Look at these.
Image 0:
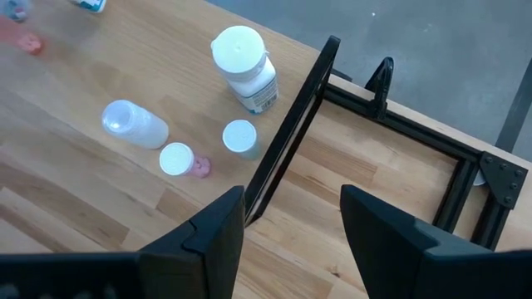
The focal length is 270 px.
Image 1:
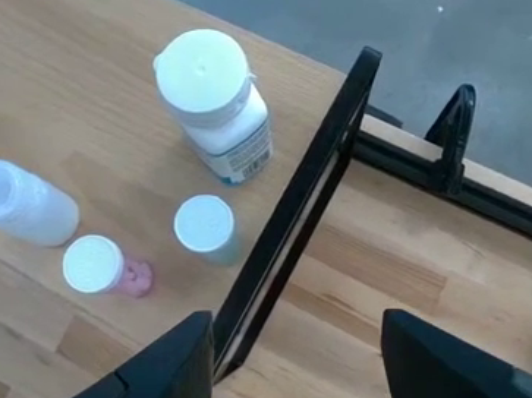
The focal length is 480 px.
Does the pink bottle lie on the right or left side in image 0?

left

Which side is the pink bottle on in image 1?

left

